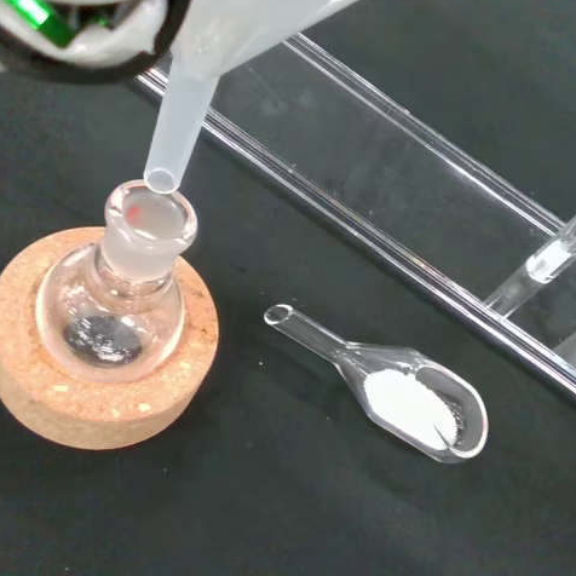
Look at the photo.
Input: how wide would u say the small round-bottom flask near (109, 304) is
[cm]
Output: 5 centimetres
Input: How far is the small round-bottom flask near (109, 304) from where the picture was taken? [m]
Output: 0.25 metres
